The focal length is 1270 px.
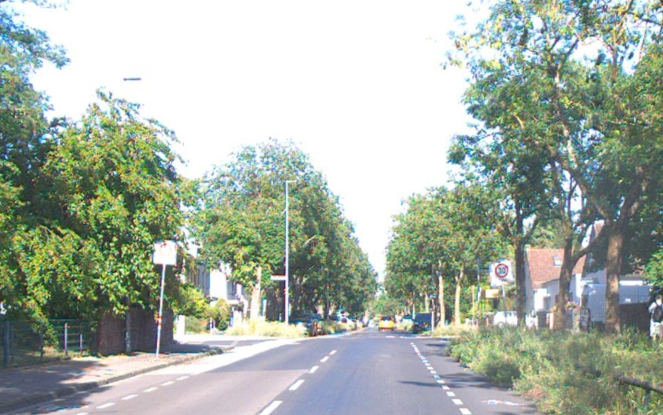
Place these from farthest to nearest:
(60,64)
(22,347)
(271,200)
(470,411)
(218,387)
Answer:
(271,200) > (60,64) > (22,347) > (218,387) > (470,411)

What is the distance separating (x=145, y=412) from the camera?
1821 cm

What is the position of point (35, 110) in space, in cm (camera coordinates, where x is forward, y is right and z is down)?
(3030, -688, -213)

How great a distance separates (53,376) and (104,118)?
38.9 ft

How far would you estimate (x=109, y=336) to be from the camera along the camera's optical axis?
1568 inches

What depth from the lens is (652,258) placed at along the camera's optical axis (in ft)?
135

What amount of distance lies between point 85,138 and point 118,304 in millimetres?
4910

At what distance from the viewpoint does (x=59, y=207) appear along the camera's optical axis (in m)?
37.7

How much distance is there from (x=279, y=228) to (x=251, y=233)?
2242mm

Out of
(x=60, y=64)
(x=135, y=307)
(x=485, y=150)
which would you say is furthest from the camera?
(x=485, y=150)

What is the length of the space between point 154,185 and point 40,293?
504 cm

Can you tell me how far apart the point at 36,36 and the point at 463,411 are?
77.4 feet

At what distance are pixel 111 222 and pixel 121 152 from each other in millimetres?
2121

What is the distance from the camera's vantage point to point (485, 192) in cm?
4648

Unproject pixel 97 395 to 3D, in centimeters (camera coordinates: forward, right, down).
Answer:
(2238, -409, 315)

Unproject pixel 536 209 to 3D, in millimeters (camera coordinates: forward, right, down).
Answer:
(47121, 7685, 52)

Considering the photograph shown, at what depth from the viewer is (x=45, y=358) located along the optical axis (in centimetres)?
3262

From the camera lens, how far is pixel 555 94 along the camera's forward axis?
34.5 meters

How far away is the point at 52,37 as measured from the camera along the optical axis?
38.2 metres

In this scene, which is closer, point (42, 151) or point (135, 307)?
point (42, 151)

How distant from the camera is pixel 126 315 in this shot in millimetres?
41807

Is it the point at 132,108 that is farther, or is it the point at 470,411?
the point at 132,108
